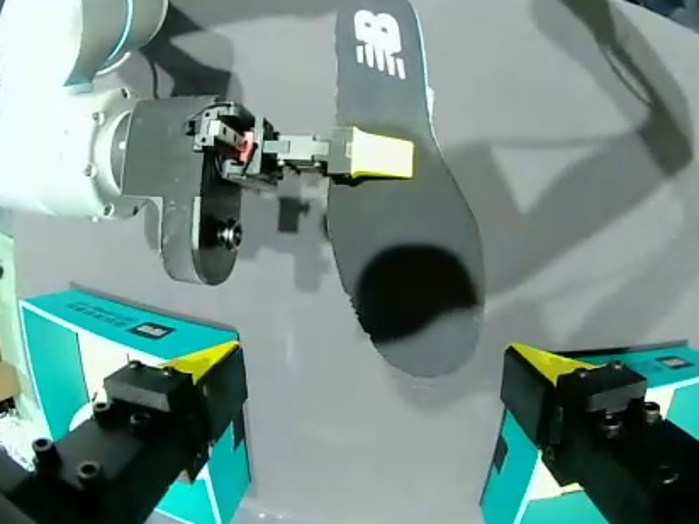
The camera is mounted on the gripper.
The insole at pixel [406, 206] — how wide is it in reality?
about 7.7 centimeters
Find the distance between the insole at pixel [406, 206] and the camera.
about 21.2 centimeters
